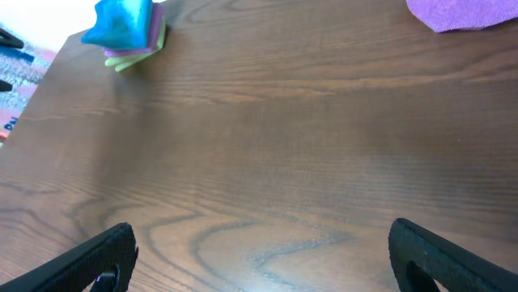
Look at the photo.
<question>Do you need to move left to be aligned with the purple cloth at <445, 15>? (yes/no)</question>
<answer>No</answer>
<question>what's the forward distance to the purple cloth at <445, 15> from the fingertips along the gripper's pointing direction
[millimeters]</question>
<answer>268 millimeters</answer>
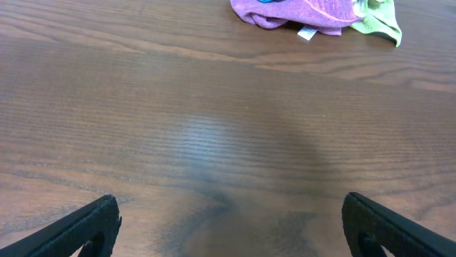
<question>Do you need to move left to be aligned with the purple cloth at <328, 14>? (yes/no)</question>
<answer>No</answer>
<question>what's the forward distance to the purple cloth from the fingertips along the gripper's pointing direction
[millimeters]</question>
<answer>292 millimeters</answer>
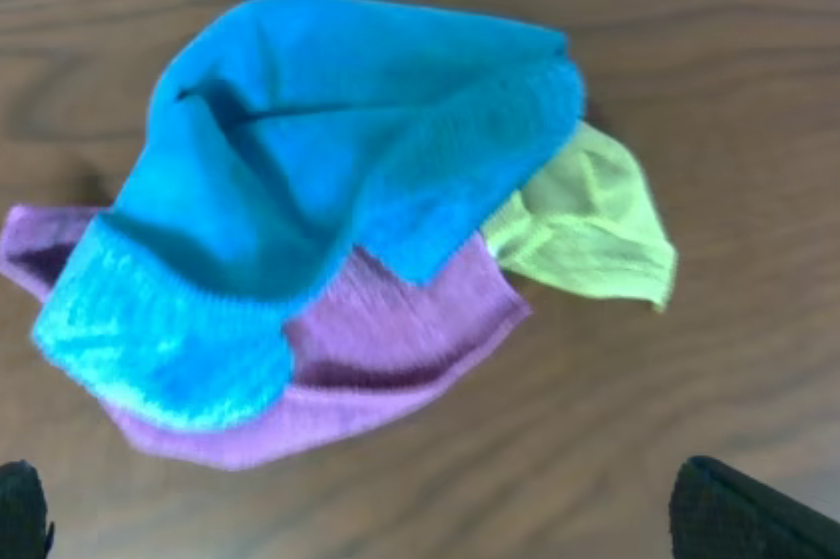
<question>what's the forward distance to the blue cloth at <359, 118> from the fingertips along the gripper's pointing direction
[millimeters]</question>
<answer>191 millimeters</answer>
